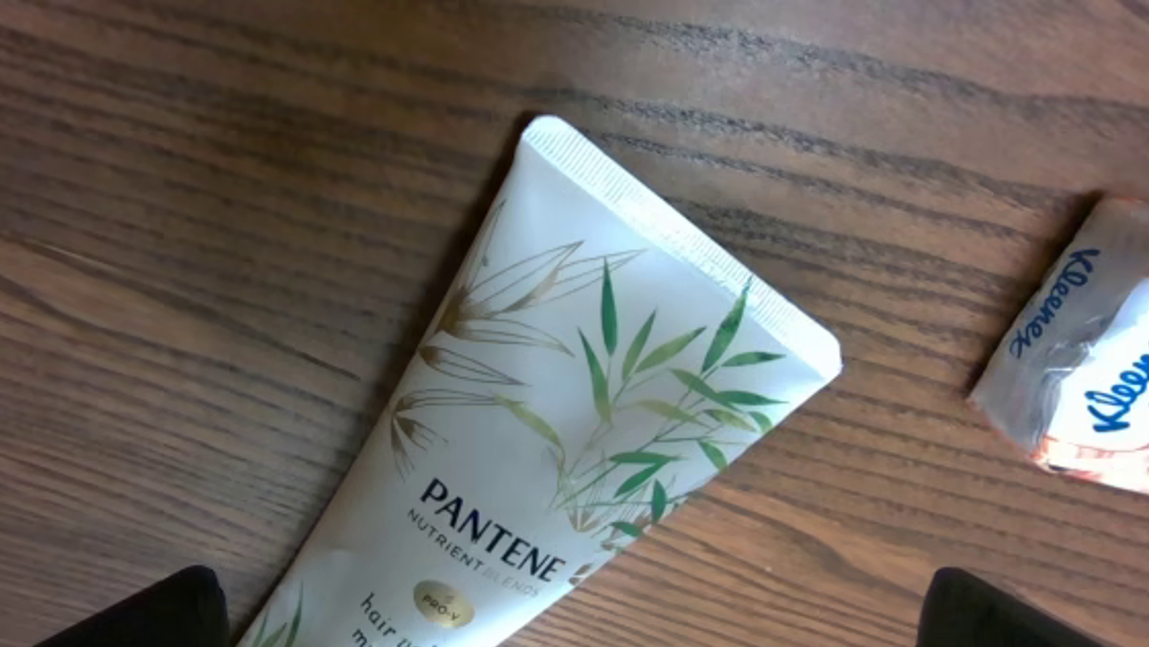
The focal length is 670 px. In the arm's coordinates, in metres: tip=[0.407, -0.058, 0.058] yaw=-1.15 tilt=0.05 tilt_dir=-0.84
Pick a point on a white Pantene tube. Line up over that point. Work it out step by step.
White Pantene tube: at (613, 361)
Where the gripper would land: (546, 475)
Offset right in the image ≈ 0.013 m
Offset up in the image ≈ 0.018 m
Image right, in the arm's axes = (cos(yaw), sin(yaw)) = (cos(-1.15), sin(-1.15)) = (0.408, -0.913)
Image up, in the arm's axes = (-sin(yaw), cos(yaw)) = (0.913, 0.408)
Move = offset right · image right + offset up · image up = 0.013 · (0.408, -0.913) + 0.018 · (0.913, 0.408) = (0.022, -0.005) m
New position = tip + move = (0.407, -0.058) + (0.022, -0.005) = (0.429, -0.063) m
Length of the move = √(0.022² + (-0.005)²) = 0.023 m
Lined up before the move (within 0.02 m)? 0.023 ≥ 0.02, so no
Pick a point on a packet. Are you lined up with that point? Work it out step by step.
Packet: at (1092, 390)
Where the gripper would land: (546, 475)
Offset right in the image ≈ 0.107 m
Offset up in the image ≈ 0.014 m
Image right, in the arm's axes = (cos(yaw), sin(yaw)) = (cos(-1.15), sin(-1.15)) = (0.408, -0.913)
Image up, in the arm's axes = (-sin(yaw), cos(yaw)) = (0.913, 0.408)
Move = offset right · image right + offset up · image up = 0.107 · (0.408, -0.913) + 0.014 · (0.913, 0.408) = (0.056, -0.092) m
New position = tip + move = (0.407, -0.058) + (0.056, -0.092) = (0.463, -0.150) m
Length of the move = √(0.056² + (-0.092)²) = 0.108 m
Lined up (within 0.02 m)? 0.108 ≥ 0.02, so no
